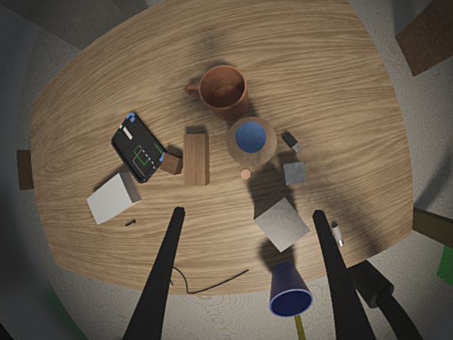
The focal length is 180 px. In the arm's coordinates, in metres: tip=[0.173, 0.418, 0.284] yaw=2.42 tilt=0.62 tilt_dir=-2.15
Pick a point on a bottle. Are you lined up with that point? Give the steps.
Bottle: at (251, 141)
Going straight down, the gripper lands at: (253, 175)
Offset right in the picture ≈ -0.003 m
Offset up in the picture ≈ 0.047 m
Picture right, in the arm's axes = (cos(yaw), sin(yaw)) = (cos(2.42), sin(2.42)) = (-0.751, 0.661)
Picture up, in the arm's axes = (-sin(yaw), cos(yaw)) = (-0.661, -0.751)
Move = offset right × picture right + offset up × picture up = -0.003 × (-0.751, 0.661) + 0.047 × (-0.661, -0.751) = (-0.029, -0.037) m
Target = tip + move = (0.173, 0.418) + (-0.029, -0.037) = (0.144, 0.381) m
Length of the move = √((-0.029)² + (-0.037)²) = 0.047 m
Lined up (within 0.02 m)? 0.047 ≥ 0.02, so no
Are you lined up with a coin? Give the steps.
Coin: at (245, 174)
Going straight down, the gripper lands at: (253, 175)
Offset right in the picture ≈ -0.013 m
Offset up in the picture ≈ 0.002 m
Picture right, in the arm's axes = (cos(yaw), sin(yaw)) = (cos(2.42), sin(2.42)) = (-0.751, 0.661)
Picture up, in the arm's axes = (-sin(yaw), cos(yaw)) = (-0.661, -0.751)
Move = offset right × picture right + offset up × picture up = -0.013 × (-0.751, 0.661) + 0.002 × (-0.661, -0.751) = (0.008, -0.010) m
Target = tip + move = (0.173, 0.418) + (0.008, -0.010) = (0.181, 0.408) m
Length of the move = √(0.008² + (-0.010)²) = 0.013 m
Lined up (within 0.02 m)? 0.013 < 0.02, so yes
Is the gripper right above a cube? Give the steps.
Cube: at (293, 172)
Going straight down, the gripper lands at: (253, 175)
Offset right in the picture ≈ 0.065 m
Offset up in the picture ≈ 0.009 m
Picture right, in the arm's axes = (cos(yaw), sin(yaw)) = (cos(2.42), sin(2.42)) = (-0.751, 0.661)
Picture up, in the arm's axes = (-sin(yaw), cos(yaw)) = (-0.661, -0.751)
Move = offset right × picture right + offset up × picture up = 0.065 × (-0.751, 0.661) + 0.009 × (-0.661, -0.751) = (-0.055, 0.036) m
Target = tip + move = (0.173, 0.418) + (-0.055, 0.036) = (0.118, 0.454) m
Length of the move = √((-0.055)² + 0.036²) = 0.066 m
Lined up (within 0.02 m)? 0.066 ≥ 0.02, so no
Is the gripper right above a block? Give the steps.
Block: at (279, 220)
Going straight down, the gripper lands at: (253, 175)
Offset right in the picture ≈ 0.040 m
Offset up in the picture ≈ -0.056 m
Picture right, in the arm's axes = (cos(yaw), sin(yaw)) = (cos(2.42), sin(2.42)) = (-0.751, 0.661)
Picture up, in the arm's axes = (-sin(yaw), cos(yaw)) = (-0.661, -0.751)
Move = offset right × picture right + offset up × picture up = 0.040 × (-0.751, 0.661) + (-0.056) × (-0.661, -0.751) = (0.007, 0.068) m
Target = tip + move = (0.173, 0.418) + (0.007, 0.068) = (0.180, 0.486) m
Length of the move = √(0.007² + 0.068²) = 0.068 m
Lined up (within 0.02 m)? 0.068 ≥ 0.02, so no
